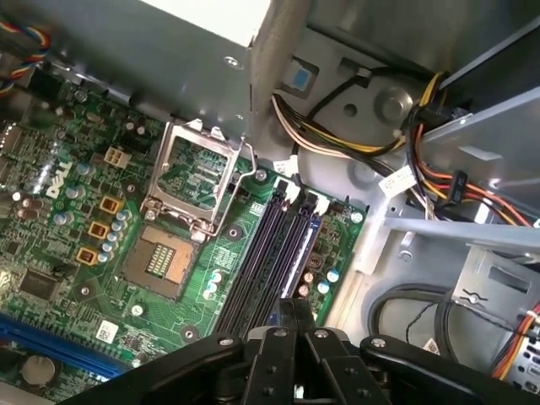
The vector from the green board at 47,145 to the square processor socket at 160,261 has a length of 4.2 inches.
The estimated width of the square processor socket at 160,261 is 1.6 inches.
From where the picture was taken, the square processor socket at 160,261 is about 8.8 inches away.
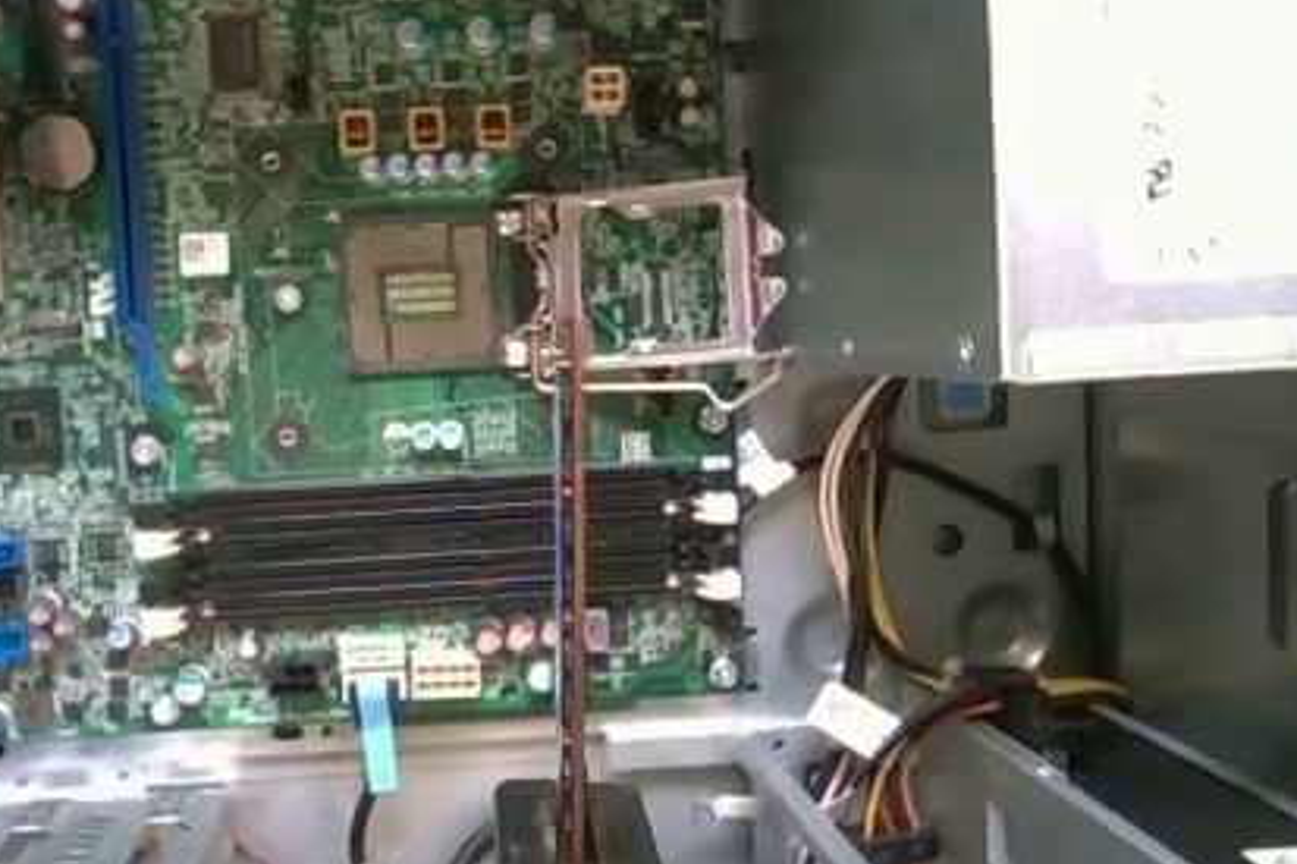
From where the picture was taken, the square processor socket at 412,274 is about 13.3 inches away.
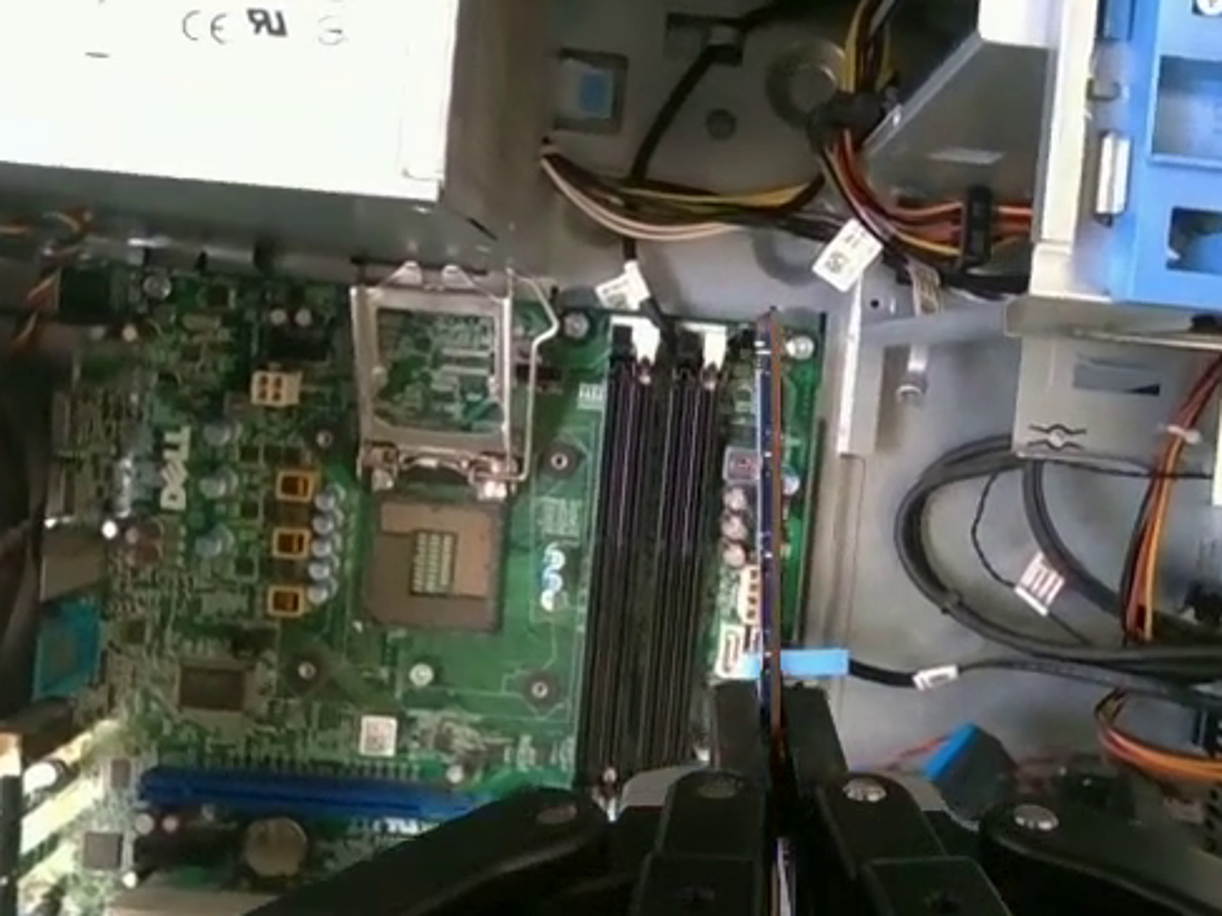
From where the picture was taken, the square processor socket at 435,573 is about 12.5 inches away.
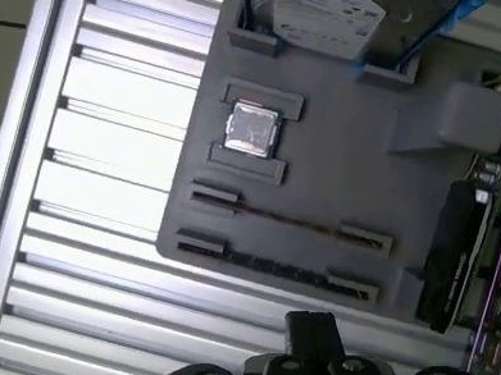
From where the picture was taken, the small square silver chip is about 13.8 inches away.
